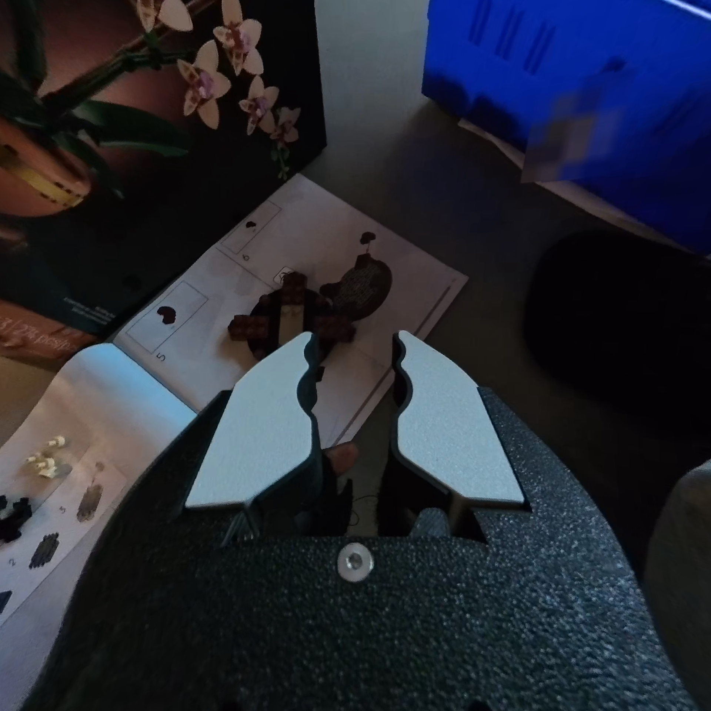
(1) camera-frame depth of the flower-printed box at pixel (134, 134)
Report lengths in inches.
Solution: 5.9 inches
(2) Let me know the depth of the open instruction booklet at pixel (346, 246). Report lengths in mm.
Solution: 236 millimetres
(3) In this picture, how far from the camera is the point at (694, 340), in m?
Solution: 0.198 metres
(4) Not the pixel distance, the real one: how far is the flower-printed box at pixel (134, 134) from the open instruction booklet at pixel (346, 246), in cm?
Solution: 13.7 centimetres
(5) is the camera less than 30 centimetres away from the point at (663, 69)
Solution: yes
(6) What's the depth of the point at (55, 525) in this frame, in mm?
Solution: 179 millimetres
